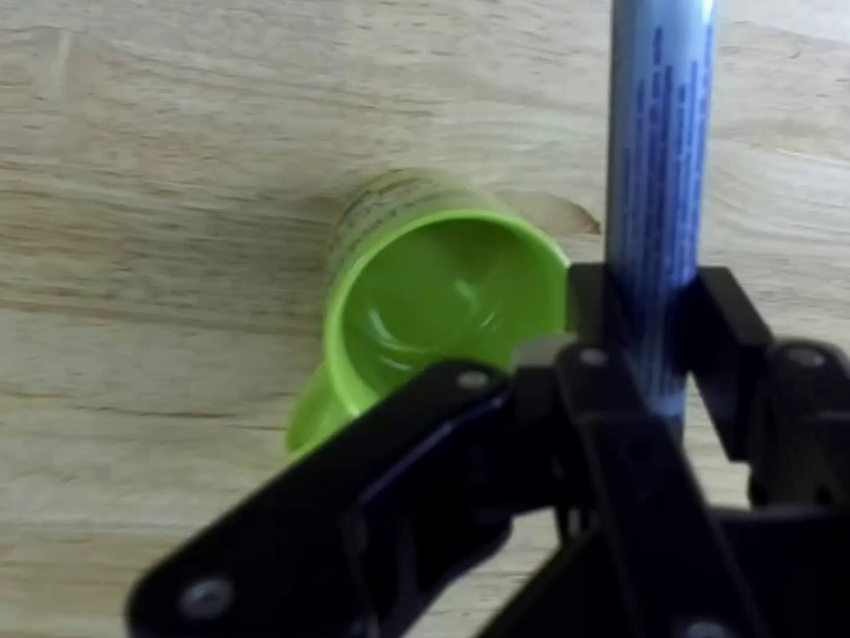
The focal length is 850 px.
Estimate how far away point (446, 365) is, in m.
0.122
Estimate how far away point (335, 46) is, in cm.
33.7
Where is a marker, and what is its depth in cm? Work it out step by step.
Position in the image: (660, 130)
Endpoints: (607, 180), (702, 185)
Span in pixels = √((702 − 607)² + (185 − 180)²) = 95 px
Actual span ≈ 1.8 cm
Depth = focal length × actual span ÷ span in pixels = 850 × 1.8 ÷ 95 = 16.1 cm
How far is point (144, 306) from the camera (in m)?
0.342
